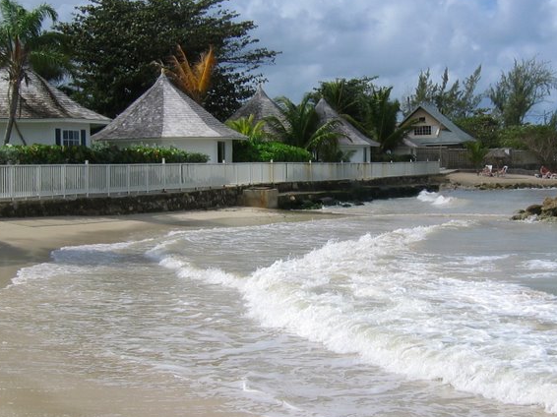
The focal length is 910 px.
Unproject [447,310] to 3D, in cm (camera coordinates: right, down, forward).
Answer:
(218, 131, 1163)

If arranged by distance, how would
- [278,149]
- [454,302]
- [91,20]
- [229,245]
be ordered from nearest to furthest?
[454,302]
[229,245]
[278,149]
[91,20]

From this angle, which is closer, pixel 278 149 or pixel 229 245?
pixel 229 245

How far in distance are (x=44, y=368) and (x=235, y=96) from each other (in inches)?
1968

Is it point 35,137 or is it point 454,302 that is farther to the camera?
point 35,137

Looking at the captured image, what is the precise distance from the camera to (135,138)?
38234 mm

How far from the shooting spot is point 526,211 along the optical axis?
32.5 m

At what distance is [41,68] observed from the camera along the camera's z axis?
37262 millimetres

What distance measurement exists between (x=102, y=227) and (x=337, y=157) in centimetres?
2472

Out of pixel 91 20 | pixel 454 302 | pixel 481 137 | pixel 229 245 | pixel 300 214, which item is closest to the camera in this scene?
pixel 454 302

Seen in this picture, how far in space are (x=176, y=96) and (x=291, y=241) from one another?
1845 centimetres

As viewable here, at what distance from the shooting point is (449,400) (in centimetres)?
763

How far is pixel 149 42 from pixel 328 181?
16837 mm

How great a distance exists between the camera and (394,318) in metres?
11.0

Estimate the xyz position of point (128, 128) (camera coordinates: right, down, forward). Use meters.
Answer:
(-6.26, -3.36, 38.90)

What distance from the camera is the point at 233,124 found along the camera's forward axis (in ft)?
145

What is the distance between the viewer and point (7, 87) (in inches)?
1356

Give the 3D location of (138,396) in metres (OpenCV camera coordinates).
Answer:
(-1.17, 1.58, 7.73)

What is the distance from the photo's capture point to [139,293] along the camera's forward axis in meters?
13.8

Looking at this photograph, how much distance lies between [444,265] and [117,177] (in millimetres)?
13759

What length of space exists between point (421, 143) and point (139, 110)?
120 ft

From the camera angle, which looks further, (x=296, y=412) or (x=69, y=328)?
(x=69, y=328)

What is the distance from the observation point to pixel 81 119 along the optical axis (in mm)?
34811
